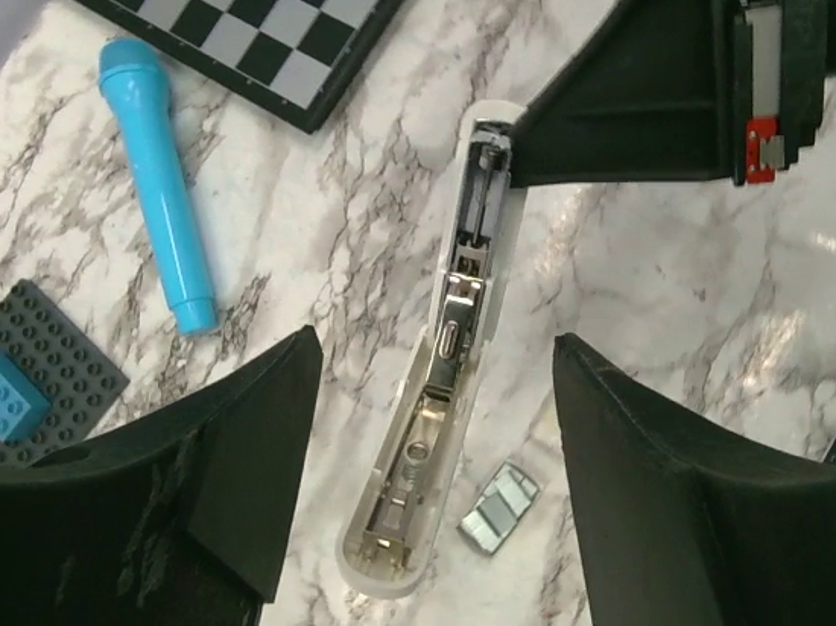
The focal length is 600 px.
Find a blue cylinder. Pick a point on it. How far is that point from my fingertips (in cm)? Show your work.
Where the fingertips would meet: pixel (434, 343), depth ≈ 14.9 cm
Blue cylinder: pixel (133, 79), depth ≈ 43.9 cm
Ahead = object depth − fingertip depth = 43.9 − 14.9 = 29.0 cm
Right of the fingertips ≈ -23.7 cm
Down from the fingertips ≈ -15.9 cm
Straight-line distance = √(ahead² + right² + down²) = √(29.0² + (-23.7)² + (-15.9)²) = 40.7 cm
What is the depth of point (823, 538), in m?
0.045
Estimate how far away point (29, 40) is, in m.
0.516
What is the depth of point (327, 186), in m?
0.442
